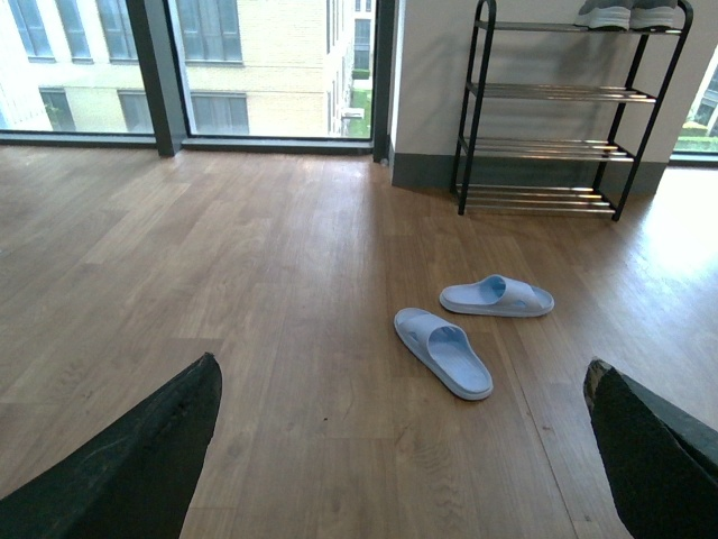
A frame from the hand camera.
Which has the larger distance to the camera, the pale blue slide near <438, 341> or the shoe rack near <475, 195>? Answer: The shoe rack.
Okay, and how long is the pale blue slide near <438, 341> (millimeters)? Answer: 233 mm.
